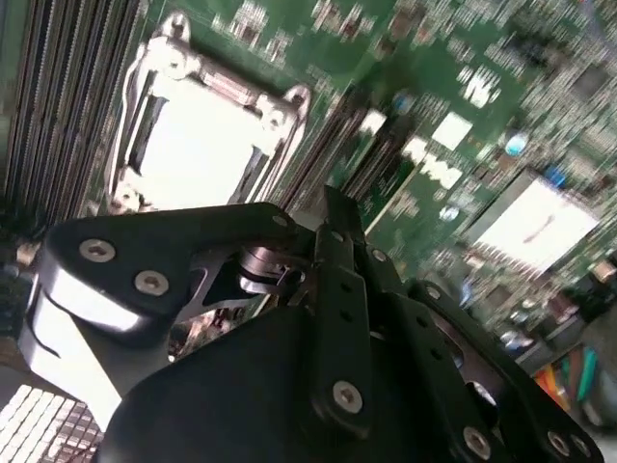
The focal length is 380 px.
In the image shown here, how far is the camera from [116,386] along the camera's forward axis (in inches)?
2.60

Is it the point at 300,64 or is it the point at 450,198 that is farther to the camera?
the point at 450,198

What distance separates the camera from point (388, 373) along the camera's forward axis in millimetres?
84

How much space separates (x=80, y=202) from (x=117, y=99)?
0.061 m

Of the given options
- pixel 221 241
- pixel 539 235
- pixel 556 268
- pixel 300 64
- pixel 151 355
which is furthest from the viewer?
pixel 556 268

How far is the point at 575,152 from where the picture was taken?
17.5cm

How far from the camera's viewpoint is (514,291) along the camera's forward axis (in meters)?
0.218

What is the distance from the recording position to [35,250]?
0.642ft

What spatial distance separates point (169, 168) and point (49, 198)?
0.233ft

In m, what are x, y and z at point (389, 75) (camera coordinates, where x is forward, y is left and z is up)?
(0.160, -0.035, 0.064)

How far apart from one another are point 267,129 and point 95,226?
3.99 inches

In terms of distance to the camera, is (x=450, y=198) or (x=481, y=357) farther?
(x=450, y=198)

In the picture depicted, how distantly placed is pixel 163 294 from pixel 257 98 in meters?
0.111

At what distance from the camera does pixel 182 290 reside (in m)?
0.077

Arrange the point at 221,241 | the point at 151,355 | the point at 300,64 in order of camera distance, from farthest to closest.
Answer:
1. the point at 300,64
2. the point at 221,241
3. the point at 151,355

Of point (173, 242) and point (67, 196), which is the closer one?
point (173, 242)

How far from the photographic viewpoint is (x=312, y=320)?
3.24 inches

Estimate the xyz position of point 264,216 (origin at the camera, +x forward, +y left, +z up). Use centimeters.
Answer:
(11.7, 1.3, 0.4)

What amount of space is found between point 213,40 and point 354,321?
12.9 cm

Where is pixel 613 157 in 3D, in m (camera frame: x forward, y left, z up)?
(0.175, -0.142, 0.033)

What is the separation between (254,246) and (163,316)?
1.63 inches

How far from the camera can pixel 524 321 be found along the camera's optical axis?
0.229 metres

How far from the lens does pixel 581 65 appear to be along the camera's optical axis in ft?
0.510
